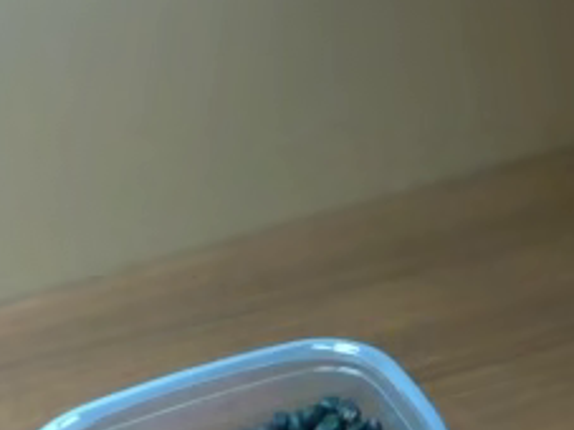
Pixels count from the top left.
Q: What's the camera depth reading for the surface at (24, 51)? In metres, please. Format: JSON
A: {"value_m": 0.559}
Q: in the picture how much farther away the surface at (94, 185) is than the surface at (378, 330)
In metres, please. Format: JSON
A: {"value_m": 0.114}
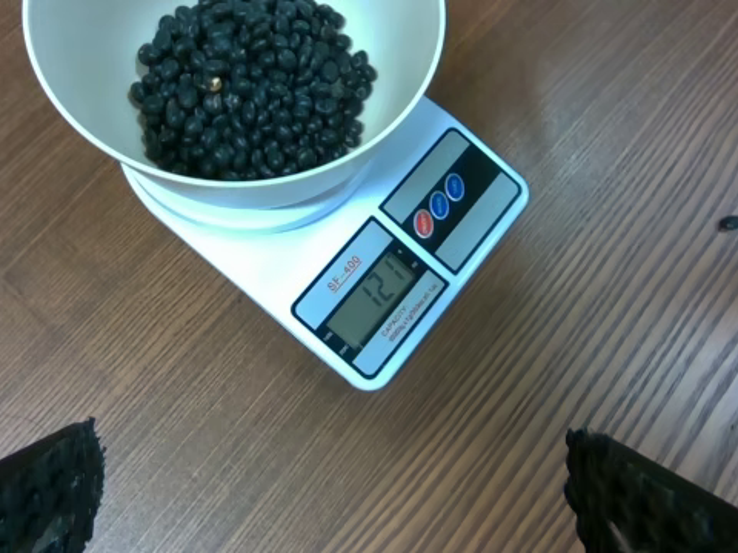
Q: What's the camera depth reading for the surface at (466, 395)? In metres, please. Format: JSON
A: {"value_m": 0.275}
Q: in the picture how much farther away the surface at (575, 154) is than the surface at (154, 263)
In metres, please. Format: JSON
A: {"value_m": 0.050}
